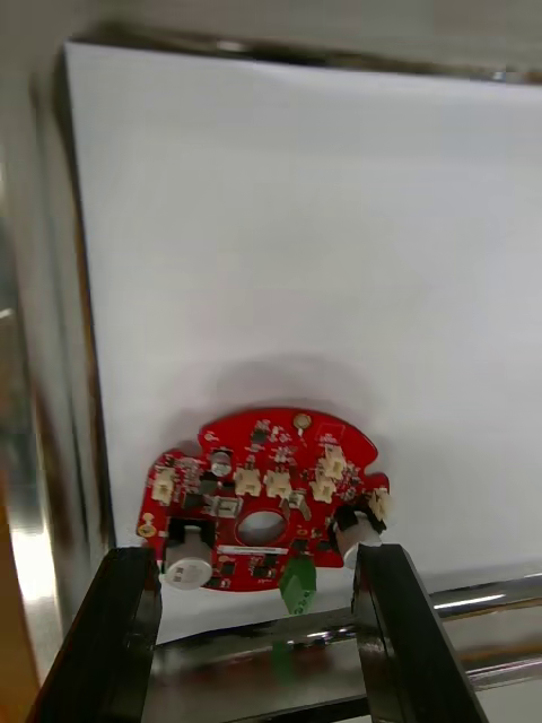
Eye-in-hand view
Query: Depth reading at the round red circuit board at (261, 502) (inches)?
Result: 6.3in
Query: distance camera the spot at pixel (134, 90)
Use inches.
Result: 4.9in
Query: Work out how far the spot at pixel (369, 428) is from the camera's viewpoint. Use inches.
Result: 6.8in
